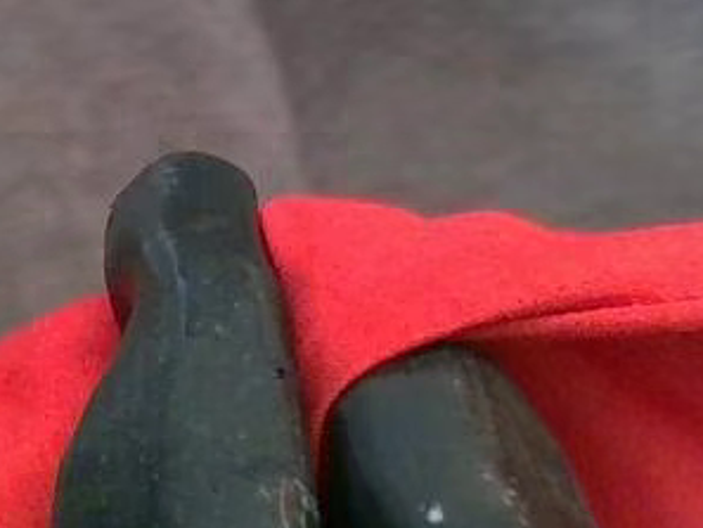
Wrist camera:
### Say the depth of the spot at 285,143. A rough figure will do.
32 centimeters

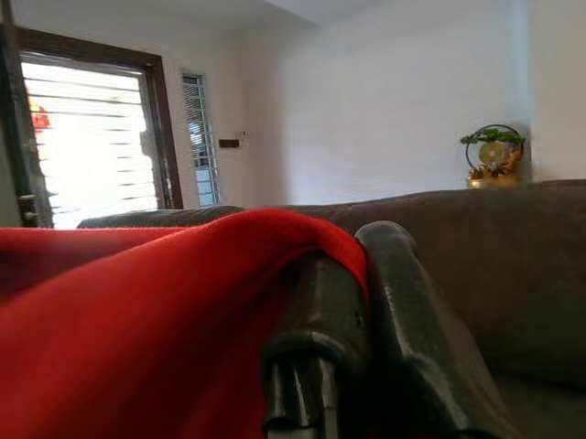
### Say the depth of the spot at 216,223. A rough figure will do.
8 centimeters

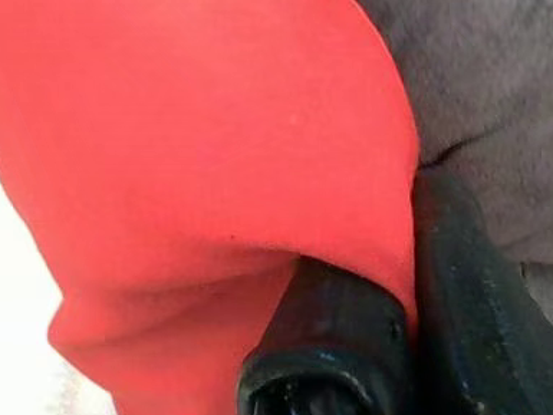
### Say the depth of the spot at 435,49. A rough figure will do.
12 centimeters

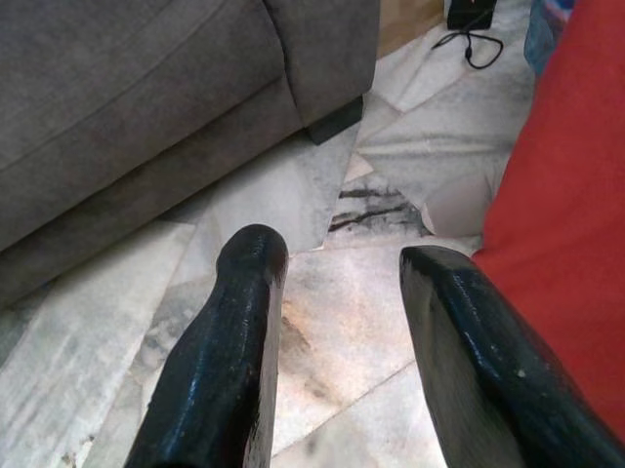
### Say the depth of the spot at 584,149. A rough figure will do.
30 centimeters

